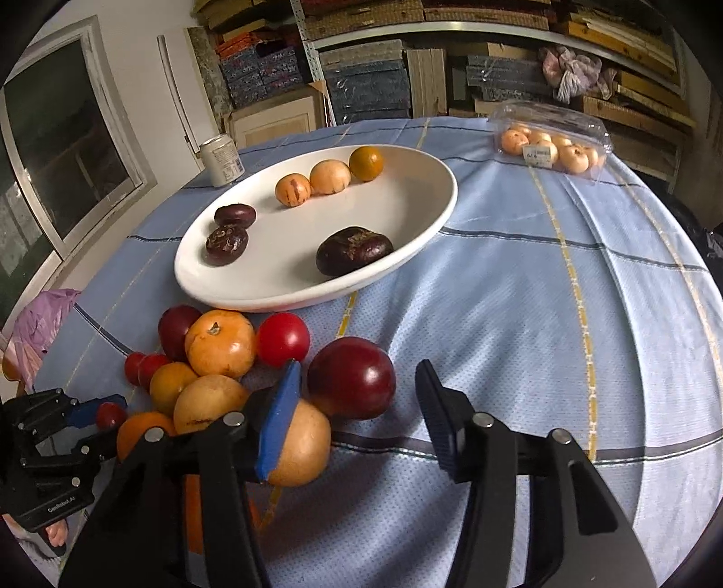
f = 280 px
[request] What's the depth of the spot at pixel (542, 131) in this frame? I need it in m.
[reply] Its depth is about 0.277 m.
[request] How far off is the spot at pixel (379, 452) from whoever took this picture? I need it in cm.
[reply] The camera is 11.2 cm from the spot at pixel (379, 452).
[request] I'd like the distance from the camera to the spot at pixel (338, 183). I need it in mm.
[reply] 265 mm from the camera.
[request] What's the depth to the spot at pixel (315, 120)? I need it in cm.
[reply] Depth: 110.5 cm.
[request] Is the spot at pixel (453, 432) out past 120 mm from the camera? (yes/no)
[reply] no
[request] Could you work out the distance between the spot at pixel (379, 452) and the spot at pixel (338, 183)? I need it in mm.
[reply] Estimated: 242 mm.
